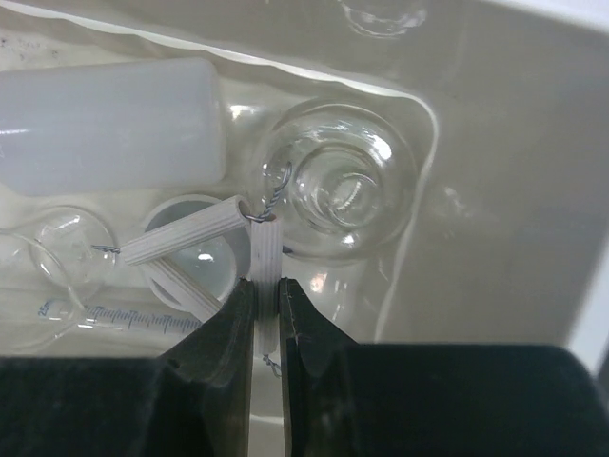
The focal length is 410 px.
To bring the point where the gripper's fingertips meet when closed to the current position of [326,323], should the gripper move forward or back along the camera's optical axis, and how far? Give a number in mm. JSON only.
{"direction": "back", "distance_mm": 50}

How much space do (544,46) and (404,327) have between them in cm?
12.9

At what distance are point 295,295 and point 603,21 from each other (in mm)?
95

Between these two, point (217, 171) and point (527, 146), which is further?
point (217, 171)

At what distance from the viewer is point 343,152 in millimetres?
186

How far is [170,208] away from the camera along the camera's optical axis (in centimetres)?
20.5

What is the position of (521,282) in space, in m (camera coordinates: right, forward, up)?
(0.067, 0.132, -0.017)

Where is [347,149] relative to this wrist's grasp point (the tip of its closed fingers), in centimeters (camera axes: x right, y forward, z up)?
(3.8, 3.8, 5.4)

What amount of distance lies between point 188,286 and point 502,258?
119 mm

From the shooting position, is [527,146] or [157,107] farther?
[157,107]

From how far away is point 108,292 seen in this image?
24.3cm

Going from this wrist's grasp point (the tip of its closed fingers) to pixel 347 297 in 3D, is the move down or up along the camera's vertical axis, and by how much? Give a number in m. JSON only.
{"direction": "down", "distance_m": 0.023}

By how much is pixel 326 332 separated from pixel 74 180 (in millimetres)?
150

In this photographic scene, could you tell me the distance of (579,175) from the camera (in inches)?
4.59

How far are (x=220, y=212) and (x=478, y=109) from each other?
0.103 m

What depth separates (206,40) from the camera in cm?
17.5

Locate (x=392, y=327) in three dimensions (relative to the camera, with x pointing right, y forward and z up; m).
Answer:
(0.043, 0.207, -0.049)

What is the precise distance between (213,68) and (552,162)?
0.137m

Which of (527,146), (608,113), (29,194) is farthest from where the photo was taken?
(29,194)

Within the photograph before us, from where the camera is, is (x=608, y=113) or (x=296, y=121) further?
(x=296, y=121)

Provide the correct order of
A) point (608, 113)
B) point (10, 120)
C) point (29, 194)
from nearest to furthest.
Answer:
point (608, 113) → point (10, 120) → point (29, 194)

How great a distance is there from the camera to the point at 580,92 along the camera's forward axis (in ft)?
0.364

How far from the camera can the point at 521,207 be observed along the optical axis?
13.7 centimetres

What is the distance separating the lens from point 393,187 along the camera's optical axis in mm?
196

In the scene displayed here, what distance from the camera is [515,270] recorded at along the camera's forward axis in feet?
0.444

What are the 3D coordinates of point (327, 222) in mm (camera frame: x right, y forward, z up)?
(10, 193, 3)

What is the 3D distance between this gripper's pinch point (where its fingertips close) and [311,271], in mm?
104
